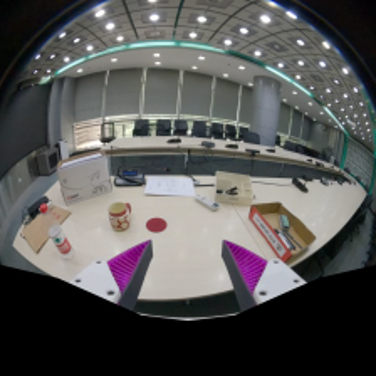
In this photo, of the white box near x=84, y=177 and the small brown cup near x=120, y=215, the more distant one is the white box.
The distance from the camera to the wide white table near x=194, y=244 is 0.523 m.
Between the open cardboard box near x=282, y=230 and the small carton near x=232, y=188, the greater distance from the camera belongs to the small carton.
